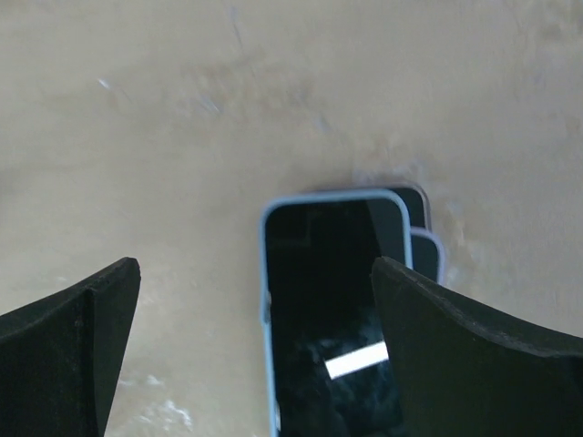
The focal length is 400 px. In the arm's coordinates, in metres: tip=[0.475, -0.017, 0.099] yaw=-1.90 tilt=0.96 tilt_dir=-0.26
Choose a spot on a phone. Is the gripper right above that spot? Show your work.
Phone: at (328, 231)
Where the gripper would land: (266, 260)
Gap right in the image ≈ 0.032 m
Gap up in the image ≈ 0.015 m
Image right, in the arm's axes = (cos(yaw), sin(yaw)) = (cos(-1.90), sin(-1.90)) = (-0.323, -0.946)
Image up, in the arm's axes = (-sin(yaw), cos(yaw)) = (0.946, -0.323)
Move = gap right · image right + gap up · image up = 0.032 · (-0.323, -0.946) + 0.015 · (0.946, -0.323) = (0.004, -0.035) m
Goal = tip + move = (0.475, -0.017) + (0.004, -0.035) = (0.479, -0.052) m
Distance to move = √(0.004² + (-0.035)²) = 0.035 m
Lined up (within 0.02 m)? 0.035 ≥ 0.02, so no
